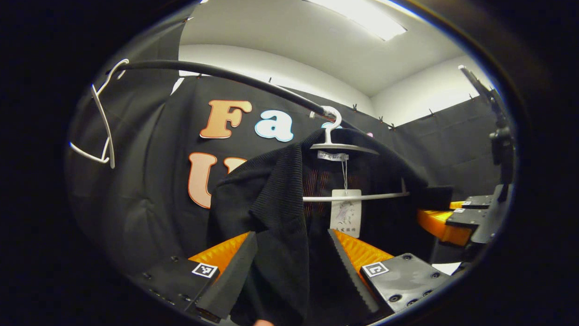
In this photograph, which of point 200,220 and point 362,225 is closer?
point 362,225

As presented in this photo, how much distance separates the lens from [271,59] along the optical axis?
1243 millimetres

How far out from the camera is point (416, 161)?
2.514ft

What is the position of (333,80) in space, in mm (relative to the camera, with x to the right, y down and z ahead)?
(550, -1179, 1561)

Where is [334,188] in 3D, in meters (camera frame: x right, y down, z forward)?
(0.073, 0.046, 0.229)

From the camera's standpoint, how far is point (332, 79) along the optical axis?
1.563 m

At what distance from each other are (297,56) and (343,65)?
2.016 ft

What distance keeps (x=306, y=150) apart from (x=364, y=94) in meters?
2.326

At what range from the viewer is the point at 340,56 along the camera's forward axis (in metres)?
1.317

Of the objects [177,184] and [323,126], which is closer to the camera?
[177,184]

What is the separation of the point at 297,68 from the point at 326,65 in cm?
46.9

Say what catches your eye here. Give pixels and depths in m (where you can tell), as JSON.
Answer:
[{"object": "paper tag", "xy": [345, 218], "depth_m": 0.204}, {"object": "black knit garment", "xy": [273, 190], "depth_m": 0.204}, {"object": "black rail", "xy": [227, 74], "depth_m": 0.177}, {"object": "empty white hanger", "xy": [103, 130]}]

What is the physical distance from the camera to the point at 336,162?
9.74 inches

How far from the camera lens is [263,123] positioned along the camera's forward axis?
857 mm

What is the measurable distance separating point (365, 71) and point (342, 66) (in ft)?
1.126

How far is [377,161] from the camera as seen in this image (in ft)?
0.749

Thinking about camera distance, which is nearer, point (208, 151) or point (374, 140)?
point (374, 140)

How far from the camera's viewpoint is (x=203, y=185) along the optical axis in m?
0.697
